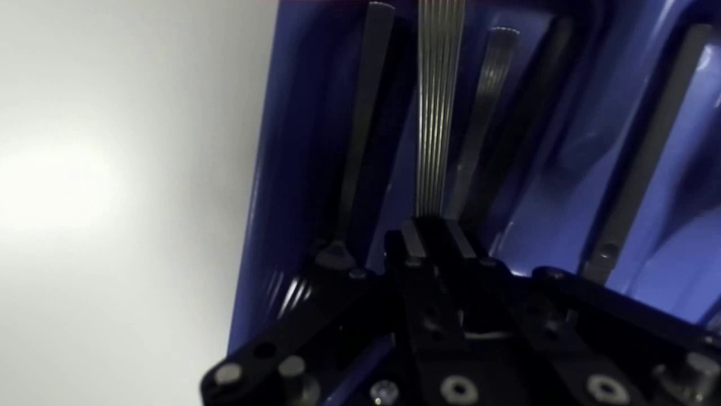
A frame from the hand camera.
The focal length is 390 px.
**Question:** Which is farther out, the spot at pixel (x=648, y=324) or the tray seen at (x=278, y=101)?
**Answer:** The tray seen at (x=278, y=101) is more distant.

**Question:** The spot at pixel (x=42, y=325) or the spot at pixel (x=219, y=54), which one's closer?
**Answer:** Looks like the spot at pixel (x=219, y=54).

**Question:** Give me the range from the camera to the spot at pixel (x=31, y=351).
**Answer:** The camera is 0.371 m from the spot at pixel (x=31, y=351).

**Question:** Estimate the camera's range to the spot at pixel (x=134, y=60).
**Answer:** Depth: 0.245 m.

